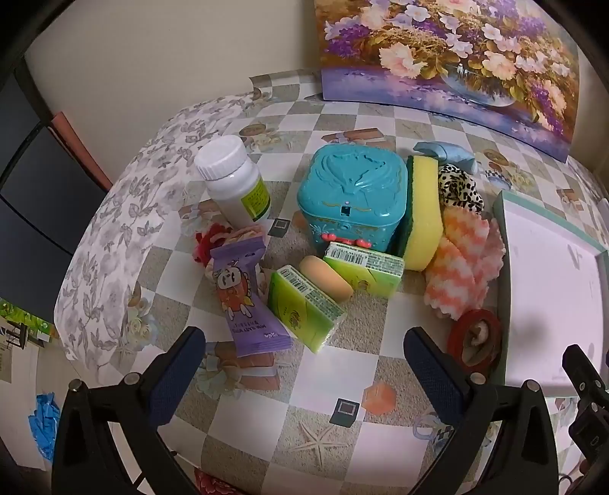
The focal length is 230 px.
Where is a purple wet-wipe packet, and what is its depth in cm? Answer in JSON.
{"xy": [257, 330], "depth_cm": 17.7}
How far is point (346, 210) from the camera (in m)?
0.16
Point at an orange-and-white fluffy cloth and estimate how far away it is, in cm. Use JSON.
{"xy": [468, 258], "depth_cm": 15.2}
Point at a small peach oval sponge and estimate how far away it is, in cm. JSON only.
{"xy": [314, 269], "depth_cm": 18.0}
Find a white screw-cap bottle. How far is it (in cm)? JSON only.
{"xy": [233, 179], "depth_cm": 20.1}
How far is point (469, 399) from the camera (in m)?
0.05
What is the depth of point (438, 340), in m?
0.18
